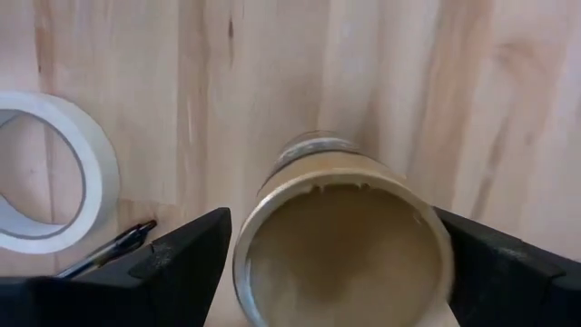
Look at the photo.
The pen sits 16.4 centimeters from the gripper's fingertips.
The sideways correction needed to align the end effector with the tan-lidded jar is 0.3 centimeters right.
